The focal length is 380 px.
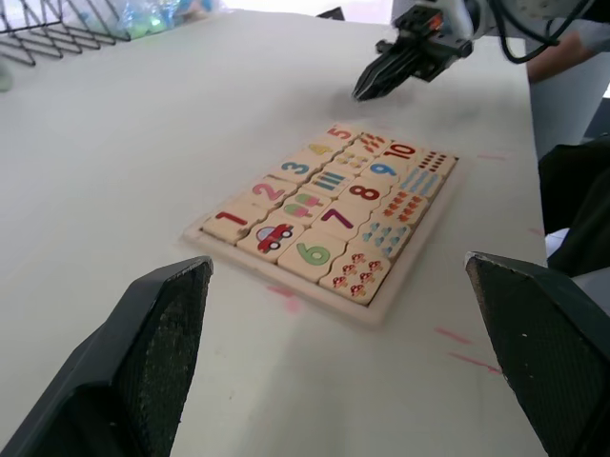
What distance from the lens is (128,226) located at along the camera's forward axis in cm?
23.2

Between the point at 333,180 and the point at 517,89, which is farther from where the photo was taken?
the point at 517,89

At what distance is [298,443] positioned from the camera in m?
0.14

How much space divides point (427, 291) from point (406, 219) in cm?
5.8

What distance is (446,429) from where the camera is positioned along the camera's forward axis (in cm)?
14.4

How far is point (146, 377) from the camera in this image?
6.2 cm

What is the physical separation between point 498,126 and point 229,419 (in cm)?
36.0

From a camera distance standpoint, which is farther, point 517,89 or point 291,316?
point 517,89

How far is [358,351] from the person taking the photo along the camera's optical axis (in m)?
0.17

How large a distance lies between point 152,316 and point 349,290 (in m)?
0.14

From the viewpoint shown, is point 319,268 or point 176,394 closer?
point 176,394

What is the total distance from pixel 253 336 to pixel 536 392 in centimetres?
12.4

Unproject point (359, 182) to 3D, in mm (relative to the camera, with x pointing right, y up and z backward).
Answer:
(40, 33, -274)

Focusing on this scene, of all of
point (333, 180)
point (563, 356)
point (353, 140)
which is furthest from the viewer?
point (353, 140)

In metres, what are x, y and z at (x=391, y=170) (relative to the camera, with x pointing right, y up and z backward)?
(0.066, 0.043, -0.287)

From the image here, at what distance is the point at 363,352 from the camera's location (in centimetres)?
16.9

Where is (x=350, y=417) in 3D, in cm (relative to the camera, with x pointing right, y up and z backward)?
(1.8, -7.5, -14.7)

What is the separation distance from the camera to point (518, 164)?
31.1 centimetres

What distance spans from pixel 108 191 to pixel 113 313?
8.80 inches

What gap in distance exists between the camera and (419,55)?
0.37 meters

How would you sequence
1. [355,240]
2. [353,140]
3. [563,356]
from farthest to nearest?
1. [353,140]
2. [355,240]
3. [563,356]

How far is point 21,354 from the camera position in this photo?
0.16 meters

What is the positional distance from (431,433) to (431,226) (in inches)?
5.15
